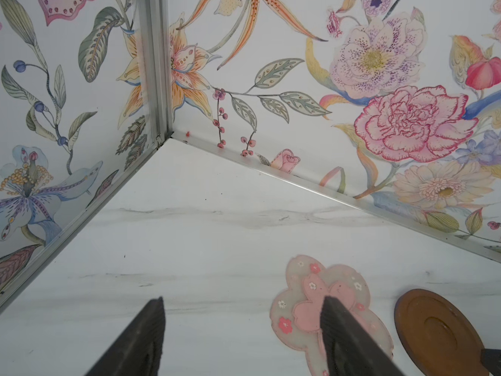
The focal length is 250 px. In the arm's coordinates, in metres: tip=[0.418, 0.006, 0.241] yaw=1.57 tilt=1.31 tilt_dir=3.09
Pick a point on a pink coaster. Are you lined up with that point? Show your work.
Pink coaster: pixel (314, 281)
Going straight down, the gripper lands: below the image
Error right in the image ≈ 0.138 m
Error up in the image ≈ 0.129 m
Image right, in the arm's axes = (cos(yaw), sin(yaw)) = (cos(1.57), sin(1.57)) = (0.001, 1.000)
Image up, in the arm's axes = (-sin(yaw), cos(yaw)) = (-1.000, 0.001)
Move = error right × image right + error up × image up = 0.138 × (0.001, 1.000) + 0.129 × (-1.000, 0.001) = (-0.129, 0.138) m
Goal = tip + move = (0.418, 0.006) + (-0.129, 0.138) = (0.289, 0.144) m
Length of the move = √((-0.129)² + 0.138²) = 0.189 m
Lined up (within 0.02 m)? 0.189 ≥ 0.02, so no
